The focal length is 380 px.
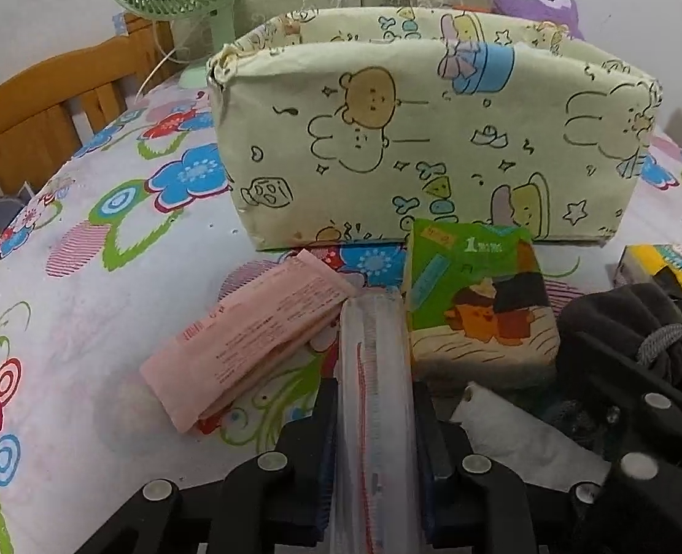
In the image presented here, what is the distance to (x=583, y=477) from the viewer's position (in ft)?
0.277

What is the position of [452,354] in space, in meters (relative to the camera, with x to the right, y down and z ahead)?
(0.036, 0.025, 0.115)

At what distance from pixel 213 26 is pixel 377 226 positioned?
1.536 feet

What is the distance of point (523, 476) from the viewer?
8.8 cm

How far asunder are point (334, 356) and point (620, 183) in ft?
0.518

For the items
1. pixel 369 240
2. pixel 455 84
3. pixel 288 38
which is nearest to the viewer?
pixel 455 84

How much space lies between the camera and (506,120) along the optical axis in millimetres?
127

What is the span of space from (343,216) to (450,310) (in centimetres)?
6.5

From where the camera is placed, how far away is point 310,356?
145mm

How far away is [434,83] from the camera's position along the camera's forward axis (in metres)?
0.118

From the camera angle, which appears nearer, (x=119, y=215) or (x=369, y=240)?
(x=369, y=240)

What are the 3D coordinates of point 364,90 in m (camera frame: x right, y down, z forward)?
(0.007, -0.065, 0.121)

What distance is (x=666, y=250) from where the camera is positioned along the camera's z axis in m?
0.137

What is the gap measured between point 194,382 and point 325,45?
0.129m

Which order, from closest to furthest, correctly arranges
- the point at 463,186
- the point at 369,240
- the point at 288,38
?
the point at 463,186, the point at 369,240, the point at 288,38

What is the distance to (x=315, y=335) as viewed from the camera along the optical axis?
15.2 centimetres

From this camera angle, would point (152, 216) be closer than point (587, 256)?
No

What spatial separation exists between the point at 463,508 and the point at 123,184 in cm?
31.6

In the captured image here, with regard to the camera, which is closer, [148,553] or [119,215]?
[148,553]

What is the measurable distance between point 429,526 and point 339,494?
0.023m

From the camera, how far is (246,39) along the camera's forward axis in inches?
6.01

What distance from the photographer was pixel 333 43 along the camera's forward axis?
11.2cm

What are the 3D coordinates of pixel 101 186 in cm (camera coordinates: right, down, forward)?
(-20.8, -8.0, 27.3)
